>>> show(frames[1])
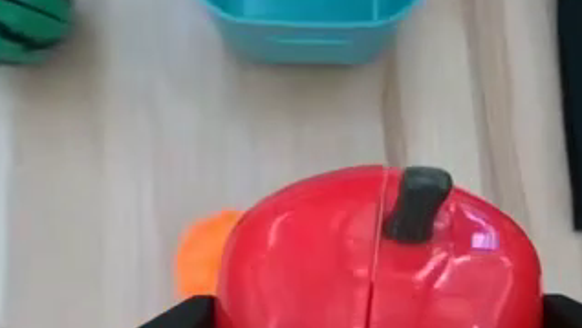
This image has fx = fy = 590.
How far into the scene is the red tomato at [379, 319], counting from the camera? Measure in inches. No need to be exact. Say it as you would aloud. three inches
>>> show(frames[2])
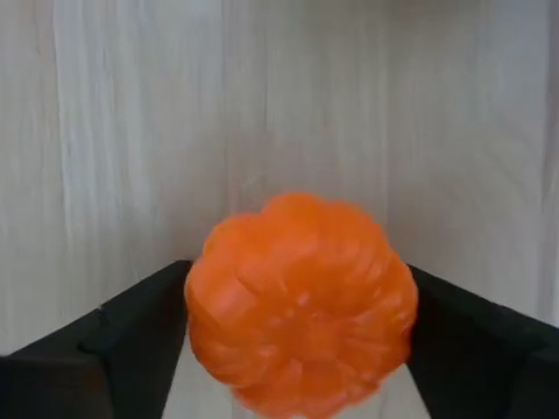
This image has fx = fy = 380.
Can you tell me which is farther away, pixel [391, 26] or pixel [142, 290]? pixel [391, 26]
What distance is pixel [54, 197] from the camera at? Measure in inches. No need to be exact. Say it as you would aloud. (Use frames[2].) four inches
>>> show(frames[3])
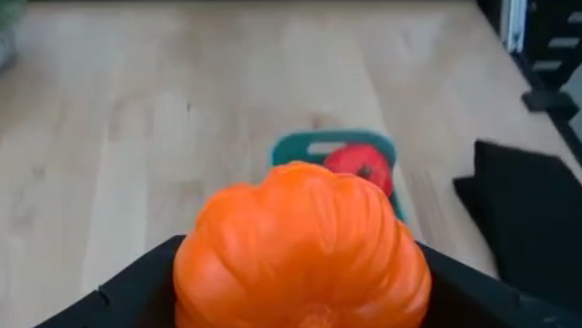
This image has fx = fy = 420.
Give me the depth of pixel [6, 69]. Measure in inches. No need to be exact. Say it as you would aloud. seventeen inches
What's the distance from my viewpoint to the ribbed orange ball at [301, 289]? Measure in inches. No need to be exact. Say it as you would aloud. three inches
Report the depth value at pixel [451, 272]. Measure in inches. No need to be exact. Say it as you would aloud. three inches
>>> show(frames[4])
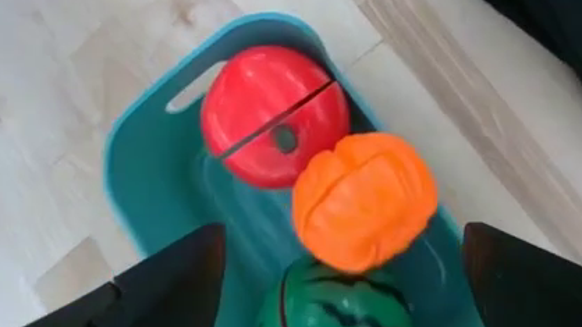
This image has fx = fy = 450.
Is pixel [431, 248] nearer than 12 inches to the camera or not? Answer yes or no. yes
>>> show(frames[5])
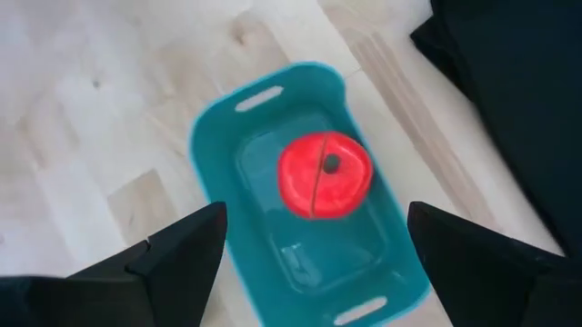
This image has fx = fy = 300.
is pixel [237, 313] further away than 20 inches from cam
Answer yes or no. no
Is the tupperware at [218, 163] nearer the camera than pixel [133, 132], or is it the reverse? the tupperware at [218, 163]
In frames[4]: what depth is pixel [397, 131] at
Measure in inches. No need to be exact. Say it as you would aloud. eight inches
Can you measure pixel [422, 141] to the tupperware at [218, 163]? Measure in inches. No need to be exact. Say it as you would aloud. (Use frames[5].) six inches
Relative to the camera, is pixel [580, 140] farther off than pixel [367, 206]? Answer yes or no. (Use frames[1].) yes
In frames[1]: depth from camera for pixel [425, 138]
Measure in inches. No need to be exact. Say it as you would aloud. twelve inches
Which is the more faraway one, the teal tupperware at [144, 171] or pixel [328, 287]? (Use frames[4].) the teal tupperware at [144, 171]
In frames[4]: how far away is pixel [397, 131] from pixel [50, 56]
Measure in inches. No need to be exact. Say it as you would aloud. eight inches
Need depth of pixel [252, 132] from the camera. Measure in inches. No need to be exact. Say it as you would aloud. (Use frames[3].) seventeen inches
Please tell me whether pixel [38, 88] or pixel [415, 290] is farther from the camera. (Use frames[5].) pixel [38, 88]
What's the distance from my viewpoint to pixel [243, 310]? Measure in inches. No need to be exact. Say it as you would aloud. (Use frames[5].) nine inches
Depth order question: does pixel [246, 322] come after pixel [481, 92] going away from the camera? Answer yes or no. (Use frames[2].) no
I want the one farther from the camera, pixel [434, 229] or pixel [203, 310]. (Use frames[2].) pixel [434, 229]
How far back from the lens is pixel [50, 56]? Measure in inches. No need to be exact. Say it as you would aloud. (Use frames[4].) ten inches
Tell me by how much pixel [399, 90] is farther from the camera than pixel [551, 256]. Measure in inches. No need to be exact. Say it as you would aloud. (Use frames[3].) five inches
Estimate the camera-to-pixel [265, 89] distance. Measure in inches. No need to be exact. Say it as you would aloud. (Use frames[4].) seven inches
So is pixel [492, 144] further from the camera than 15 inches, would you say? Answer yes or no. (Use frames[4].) no
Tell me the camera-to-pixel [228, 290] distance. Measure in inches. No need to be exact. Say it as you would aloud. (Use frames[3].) three inches
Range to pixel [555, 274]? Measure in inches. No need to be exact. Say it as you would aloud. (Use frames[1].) eleven inches
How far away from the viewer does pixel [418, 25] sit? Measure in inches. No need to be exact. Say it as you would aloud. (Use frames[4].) eight inches
